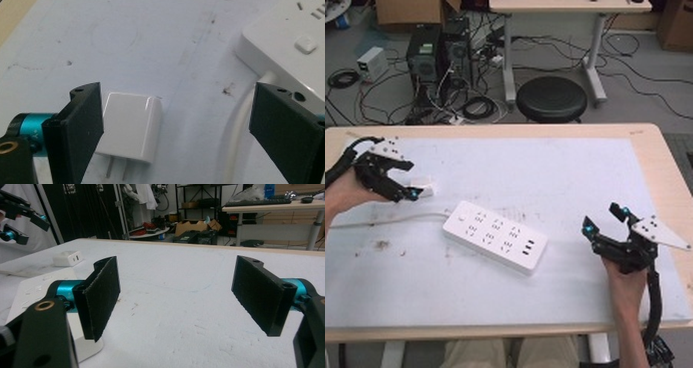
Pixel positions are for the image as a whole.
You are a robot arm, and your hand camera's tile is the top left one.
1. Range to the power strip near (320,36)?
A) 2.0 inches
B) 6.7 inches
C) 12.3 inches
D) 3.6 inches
B
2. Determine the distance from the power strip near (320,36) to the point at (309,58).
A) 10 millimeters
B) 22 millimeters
B
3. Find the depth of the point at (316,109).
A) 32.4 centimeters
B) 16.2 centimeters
B
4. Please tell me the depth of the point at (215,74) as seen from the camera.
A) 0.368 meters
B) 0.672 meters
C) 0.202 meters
C
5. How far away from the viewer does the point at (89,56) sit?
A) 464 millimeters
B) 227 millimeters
B
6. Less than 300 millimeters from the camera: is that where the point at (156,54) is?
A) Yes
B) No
A
